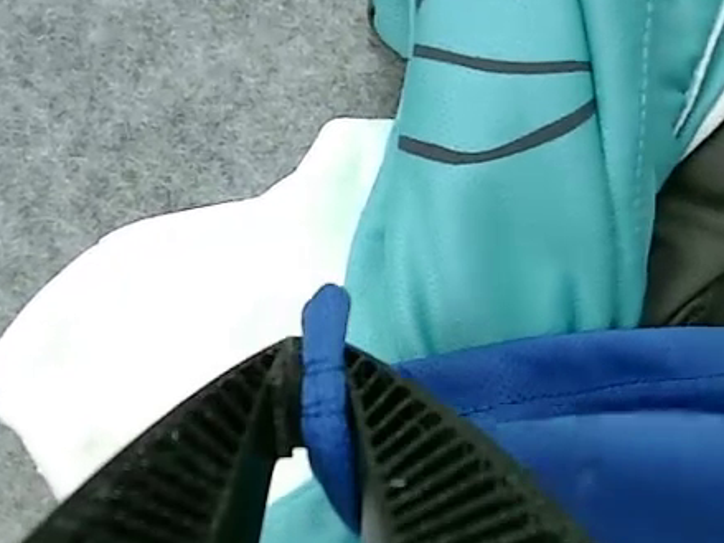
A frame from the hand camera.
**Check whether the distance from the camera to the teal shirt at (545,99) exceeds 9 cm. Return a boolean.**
True

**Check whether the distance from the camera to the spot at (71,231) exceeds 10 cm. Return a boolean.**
True

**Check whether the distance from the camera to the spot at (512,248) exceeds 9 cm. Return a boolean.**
True

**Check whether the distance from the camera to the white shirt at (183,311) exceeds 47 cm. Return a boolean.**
False

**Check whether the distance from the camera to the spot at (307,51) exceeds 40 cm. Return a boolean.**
False

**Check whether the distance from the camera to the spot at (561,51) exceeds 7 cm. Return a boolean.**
True

